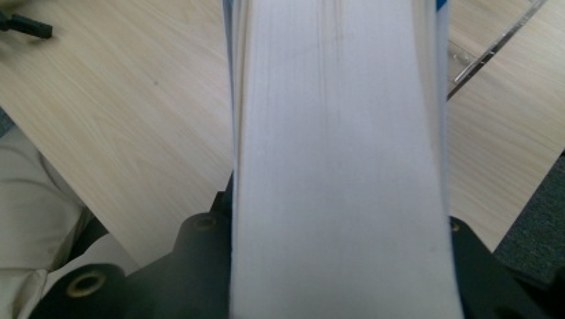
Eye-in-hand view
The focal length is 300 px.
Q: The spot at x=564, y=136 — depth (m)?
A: 0.315
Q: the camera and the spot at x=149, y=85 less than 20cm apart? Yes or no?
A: No
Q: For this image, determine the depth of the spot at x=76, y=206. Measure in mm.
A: 463
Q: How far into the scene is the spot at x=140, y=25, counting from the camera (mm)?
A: 394
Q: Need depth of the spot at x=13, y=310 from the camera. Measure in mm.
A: 369
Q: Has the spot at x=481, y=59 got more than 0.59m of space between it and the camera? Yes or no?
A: No
